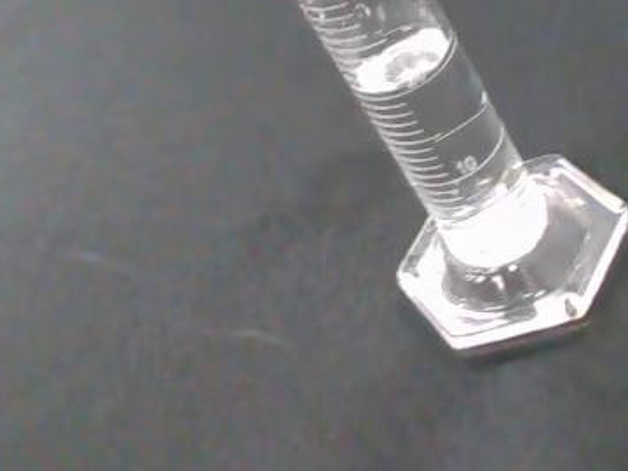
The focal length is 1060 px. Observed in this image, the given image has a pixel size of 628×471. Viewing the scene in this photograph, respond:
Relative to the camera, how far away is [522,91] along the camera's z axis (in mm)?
322

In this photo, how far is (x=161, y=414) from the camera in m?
0.306

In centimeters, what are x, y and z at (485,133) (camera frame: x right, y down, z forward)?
(4.0, -2.4, 24.3)

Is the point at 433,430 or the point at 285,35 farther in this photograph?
the point at 285,35

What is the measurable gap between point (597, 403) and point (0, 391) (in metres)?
0.195

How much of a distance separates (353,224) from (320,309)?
0.032m

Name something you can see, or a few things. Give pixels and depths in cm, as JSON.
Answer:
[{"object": "graduated cylinder", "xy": [414, 109], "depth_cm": 23.1}]

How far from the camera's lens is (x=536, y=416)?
244 millimetres

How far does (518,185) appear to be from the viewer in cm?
25.7

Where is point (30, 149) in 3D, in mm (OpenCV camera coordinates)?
(-115, -36, 446)

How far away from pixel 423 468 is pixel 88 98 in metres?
0.260

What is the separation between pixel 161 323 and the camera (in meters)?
0.332

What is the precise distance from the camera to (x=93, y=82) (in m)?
0.461

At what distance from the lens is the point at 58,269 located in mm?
379

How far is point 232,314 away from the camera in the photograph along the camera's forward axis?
1.045ft

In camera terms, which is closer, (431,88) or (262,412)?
(431,88)

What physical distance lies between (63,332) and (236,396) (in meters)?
0.083

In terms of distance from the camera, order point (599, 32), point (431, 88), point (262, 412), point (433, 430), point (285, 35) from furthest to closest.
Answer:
point (285, 35) → point (599, 32) → point (262, 412) → point (433, 430) → point (431, 88)
